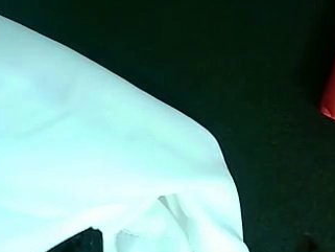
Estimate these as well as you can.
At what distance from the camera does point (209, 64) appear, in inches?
8.8 in
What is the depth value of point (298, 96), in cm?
22.8 cm
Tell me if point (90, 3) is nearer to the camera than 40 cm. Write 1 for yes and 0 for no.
1
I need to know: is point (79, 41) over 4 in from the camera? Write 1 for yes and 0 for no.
1
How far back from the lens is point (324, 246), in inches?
9.2 in
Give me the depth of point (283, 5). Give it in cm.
22.4 cm
